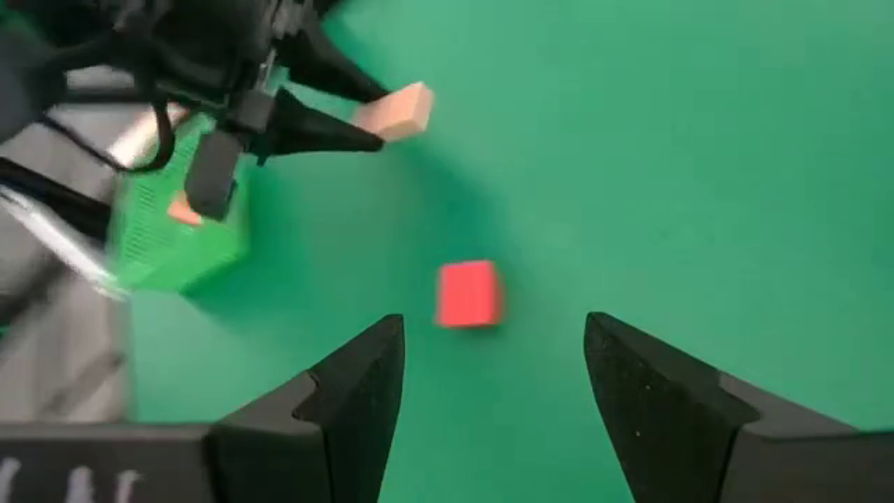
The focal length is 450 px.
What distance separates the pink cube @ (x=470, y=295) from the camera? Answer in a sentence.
I'd say 25.9 centimeters.
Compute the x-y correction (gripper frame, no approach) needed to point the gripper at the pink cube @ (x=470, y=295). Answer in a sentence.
You'd move 0.1 centimeters to the right and 5.7 centimeters down.
